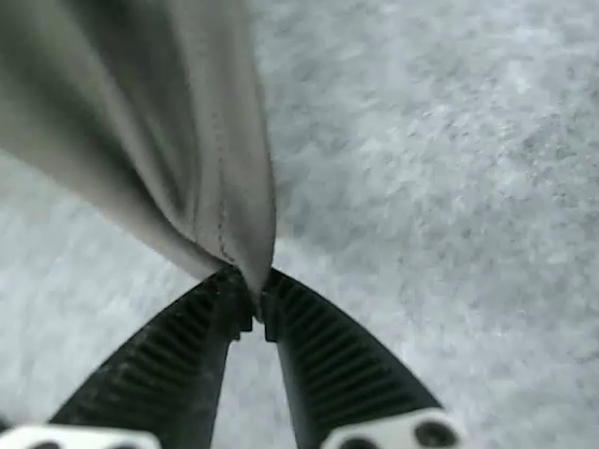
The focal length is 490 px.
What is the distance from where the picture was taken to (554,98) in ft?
0.420

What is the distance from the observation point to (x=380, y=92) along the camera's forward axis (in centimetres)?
12.9

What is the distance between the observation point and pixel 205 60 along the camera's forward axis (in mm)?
119

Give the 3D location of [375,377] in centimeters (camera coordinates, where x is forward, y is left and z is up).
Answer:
(9.3, -1.4, -2.9)

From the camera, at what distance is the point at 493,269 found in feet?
0.522

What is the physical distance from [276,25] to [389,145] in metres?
0.045

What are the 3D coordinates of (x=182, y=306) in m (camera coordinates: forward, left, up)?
(0.112, 0.027, -0.019)

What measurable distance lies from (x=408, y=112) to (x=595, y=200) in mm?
62

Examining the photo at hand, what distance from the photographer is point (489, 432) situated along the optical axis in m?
0.204

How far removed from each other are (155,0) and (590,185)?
0.126 meters

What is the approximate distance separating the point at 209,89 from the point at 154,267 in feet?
0.224

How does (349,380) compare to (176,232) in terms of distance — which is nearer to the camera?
(349,380)

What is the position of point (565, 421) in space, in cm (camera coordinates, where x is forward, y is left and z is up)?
(19.8, -10.4, -7.8)

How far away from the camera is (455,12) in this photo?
11.7cm

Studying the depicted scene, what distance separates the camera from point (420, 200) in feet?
0.481

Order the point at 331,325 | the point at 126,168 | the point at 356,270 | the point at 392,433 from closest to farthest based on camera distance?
the point at 392,433
the point at 331,325
the point at 126,168
the point at 356,270

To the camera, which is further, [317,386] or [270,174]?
[270,174]

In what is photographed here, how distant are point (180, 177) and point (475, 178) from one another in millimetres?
84

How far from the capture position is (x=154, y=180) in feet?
0.446

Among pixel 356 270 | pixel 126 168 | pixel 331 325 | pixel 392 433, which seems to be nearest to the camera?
pixel 392 433

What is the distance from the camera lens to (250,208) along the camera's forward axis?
0.455 ft

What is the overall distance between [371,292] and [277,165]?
0.057 meters

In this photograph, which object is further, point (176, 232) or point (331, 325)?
point (176, 232)
